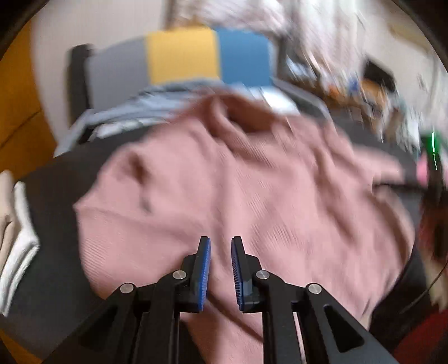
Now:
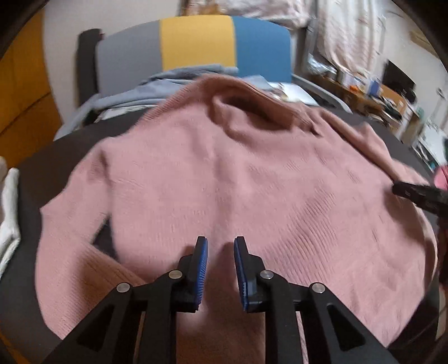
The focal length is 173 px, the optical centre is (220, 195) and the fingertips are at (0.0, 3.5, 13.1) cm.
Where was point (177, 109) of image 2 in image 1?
[176, 122]
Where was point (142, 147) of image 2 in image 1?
[149, 160]
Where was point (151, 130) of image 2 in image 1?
[156, 143]
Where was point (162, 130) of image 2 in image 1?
[165, 143]
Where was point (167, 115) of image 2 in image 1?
[169, 129]
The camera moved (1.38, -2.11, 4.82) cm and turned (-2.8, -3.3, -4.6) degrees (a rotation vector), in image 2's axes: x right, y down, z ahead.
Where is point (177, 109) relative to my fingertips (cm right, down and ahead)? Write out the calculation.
In image 1: (176, 122)
Lens distortion: too large to triangulate
Estimated depth ≈ 23.0 cm
Right of the camera ≈ -6.4 cm
Down from the camera ≈ -12.8 cm
Offset = (right, down, depth) − fingertips = (-6.4, -12.8, 23.0) − (0.0, 3.5, 13.1) = (-6.4, -16.3, 9.9) cm
Would the fingertips close on that exact spot? no
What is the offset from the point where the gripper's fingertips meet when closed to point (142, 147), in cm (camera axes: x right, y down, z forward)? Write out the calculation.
In image 1: (149, 160)
Lens distortion: too large to triangulate
Estimated depth ≈ 18.8 cm
Right of the camera ≈ -9.4 cm
Down from the camera ≈ -5.8 cm
Offset = (right, down, depth) − fingertips = (-9.4, -5.8, 18.8) − (0.0, 3.5, 13.1) = (-9.4, -9.3, 5.7) cm
Would the fingertips close on that exact spot? no
